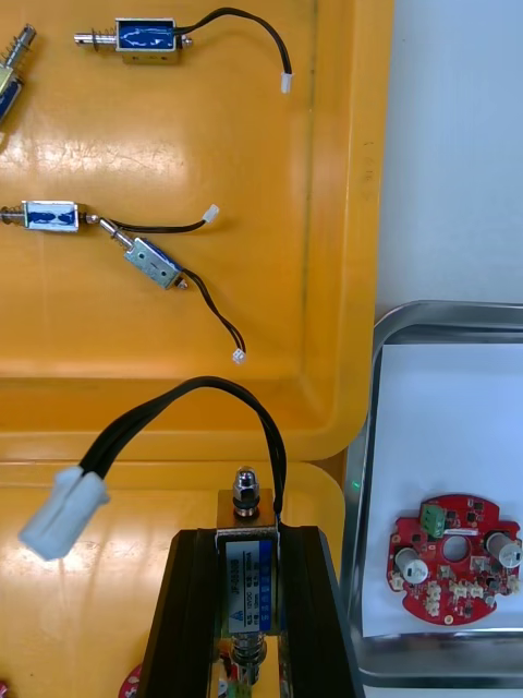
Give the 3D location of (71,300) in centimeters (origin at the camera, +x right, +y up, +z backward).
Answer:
(-10.5, 2.2, -24.9)

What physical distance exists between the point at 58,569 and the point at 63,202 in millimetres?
236

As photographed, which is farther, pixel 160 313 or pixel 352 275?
pixel 160 313

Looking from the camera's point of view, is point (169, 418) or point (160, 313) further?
point (160, 313)

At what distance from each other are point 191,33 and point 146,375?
0.19 meters

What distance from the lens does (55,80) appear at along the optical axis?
225 mm

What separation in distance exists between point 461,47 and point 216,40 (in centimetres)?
13.4

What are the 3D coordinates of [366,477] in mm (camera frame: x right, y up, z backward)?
(75, -89, -276)

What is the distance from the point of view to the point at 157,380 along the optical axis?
26.0 cm

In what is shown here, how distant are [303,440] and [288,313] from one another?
83mm

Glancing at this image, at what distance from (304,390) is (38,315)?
0.528 feet

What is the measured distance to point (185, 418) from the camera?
0.21 m

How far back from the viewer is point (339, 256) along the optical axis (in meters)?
0.19

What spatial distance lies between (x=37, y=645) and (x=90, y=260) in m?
0.27

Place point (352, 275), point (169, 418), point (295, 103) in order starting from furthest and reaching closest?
1. point (295, 103)
2. point (169, 418)
3. point (352, 275)

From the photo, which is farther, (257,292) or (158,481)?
(257,292)

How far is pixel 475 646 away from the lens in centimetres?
29.8

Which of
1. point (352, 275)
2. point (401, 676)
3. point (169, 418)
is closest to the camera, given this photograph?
point (352, 275)

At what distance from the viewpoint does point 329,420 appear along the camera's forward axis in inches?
7.92

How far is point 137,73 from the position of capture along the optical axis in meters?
0.23

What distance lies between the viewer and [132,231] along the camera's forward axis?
0.24 metres

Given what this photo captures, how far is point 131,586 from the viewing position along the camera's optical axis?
28.8 centimetres

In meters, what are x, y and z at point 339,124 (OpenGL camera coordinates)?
(0.038, 0.093, -0.185)
